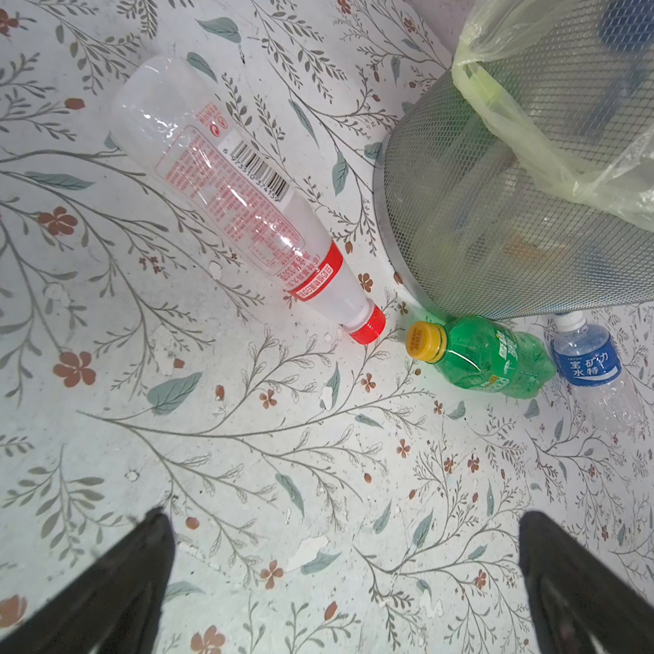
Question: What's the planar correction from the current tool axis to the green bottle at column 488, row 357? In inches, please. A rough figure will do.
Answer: 4in right, 3in down

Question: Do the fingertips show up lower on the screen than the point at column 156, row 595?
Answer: no

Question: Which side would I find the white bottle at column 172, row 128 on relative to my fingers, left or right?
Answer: left

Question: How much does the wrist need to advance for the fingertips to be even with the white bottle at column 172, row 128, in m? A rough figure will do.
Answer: about 0.14m

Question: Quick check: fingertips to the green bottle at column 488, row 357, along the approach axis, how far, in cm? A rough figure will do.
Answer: about 20cm

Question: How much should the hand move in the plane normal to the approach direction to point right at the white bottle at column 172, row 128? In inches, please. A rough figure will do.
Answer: 4in left, 3in up

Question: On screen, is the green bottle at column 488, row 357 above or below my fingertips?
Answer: above

